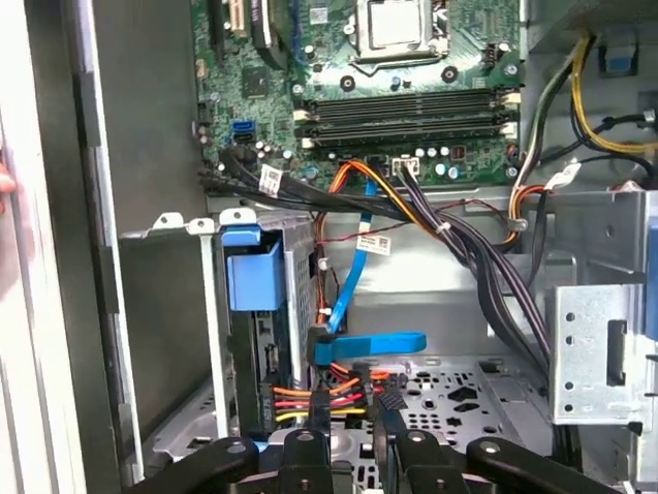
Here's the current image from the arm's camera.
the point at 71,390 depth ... 0.19 metres.
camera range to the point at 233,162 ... 0.27 metres.
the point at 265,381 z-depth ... 0.19 metres.
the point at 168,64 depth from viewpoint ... 0.29 metres.
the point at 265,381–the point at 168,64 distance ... 0.23 metres.
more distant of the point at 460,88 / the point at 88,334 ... The point at 460,88.
